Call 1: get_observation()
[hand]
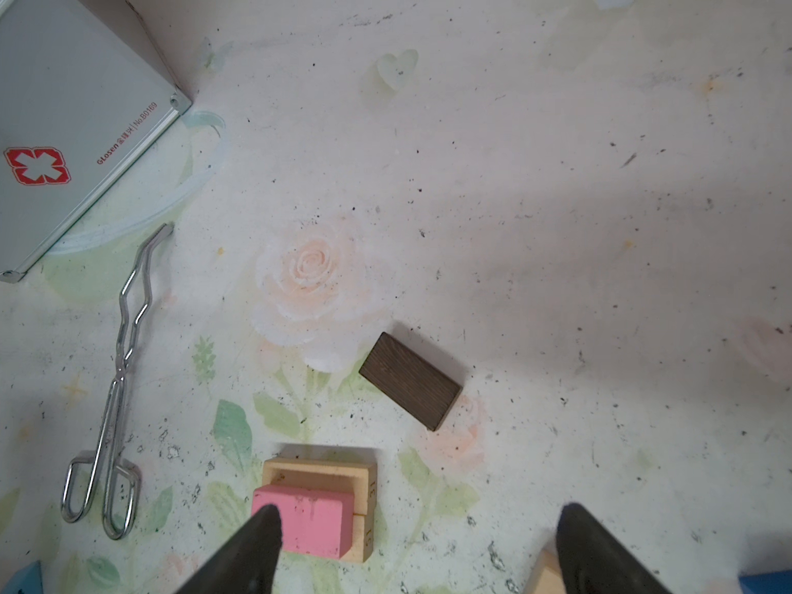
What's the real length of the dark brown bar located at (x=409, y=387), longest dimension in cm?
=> 6.0 cm
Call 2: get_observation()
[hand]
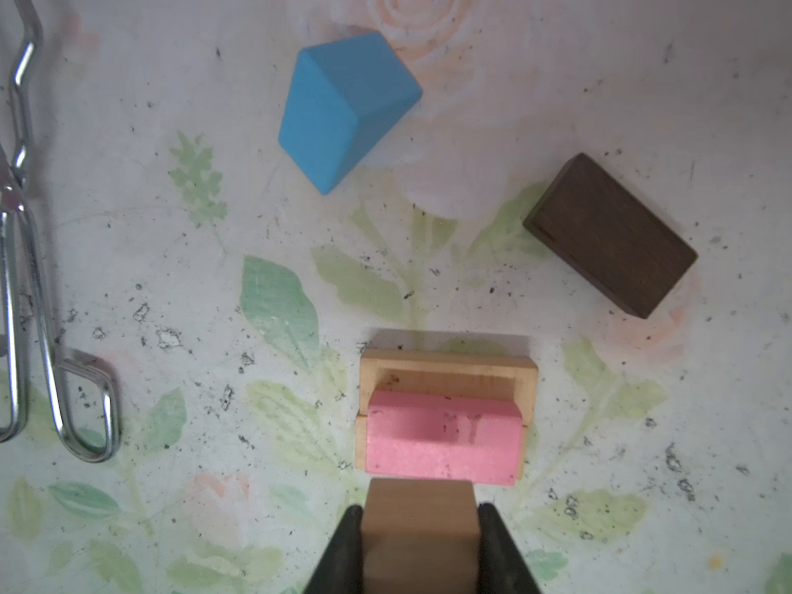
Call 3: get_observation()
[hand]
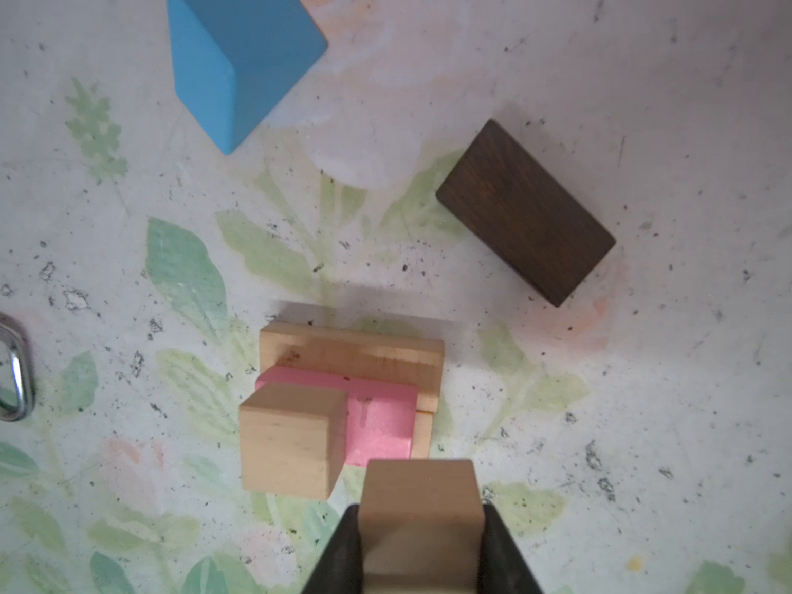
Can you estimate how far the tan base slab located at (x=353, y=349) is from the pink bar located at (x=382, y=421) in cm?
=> 2.9 cm
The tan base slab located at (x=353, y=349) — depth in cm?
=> 13.8 cm
